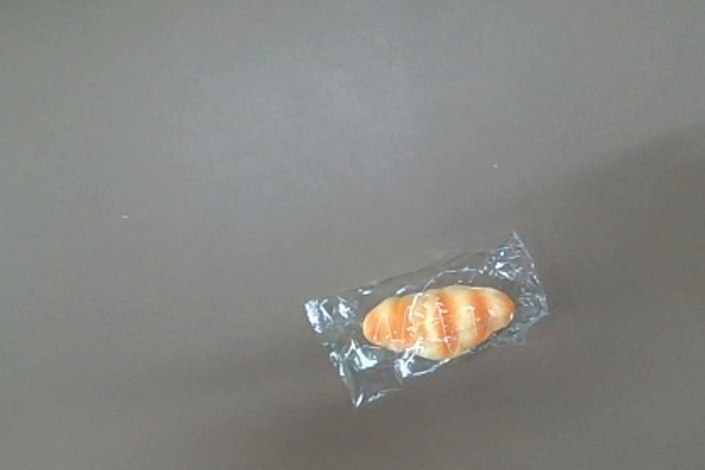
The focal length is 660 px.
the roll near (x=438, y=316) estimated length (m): 0.134
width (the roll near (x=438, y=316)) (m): 0.065
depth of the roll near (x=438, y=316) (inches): 22.8
